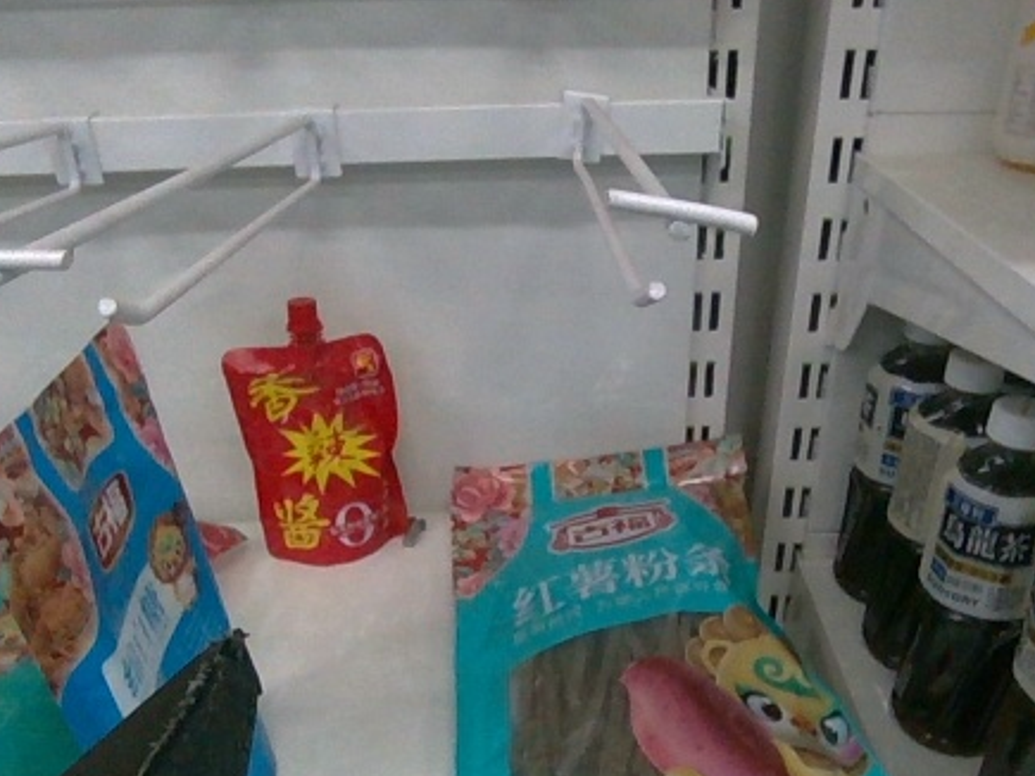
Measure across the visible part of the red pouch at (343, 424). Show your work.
Actual span ≈ 9.2 cm
Edge pixels: (249, 447), (395, 412)
Span in pixels = √((395 - 249)² + (447 - 412)²) = 150 px
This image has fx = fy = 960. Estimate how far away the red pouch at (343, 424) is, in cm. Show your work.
Depth = focal length × actual span / span in pixels = 960 × 9.2 / 150 = 58.9 cm
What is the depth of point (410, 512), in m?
0.676
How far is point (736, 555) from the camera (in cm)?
56.9
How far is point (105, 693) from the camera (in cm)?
35.2
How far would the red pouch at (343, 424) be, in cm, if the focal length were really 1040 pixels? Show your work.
Depth = focal length × actual span / span in pixels = 1040 × 9.2 / 150 = 63.8 cm
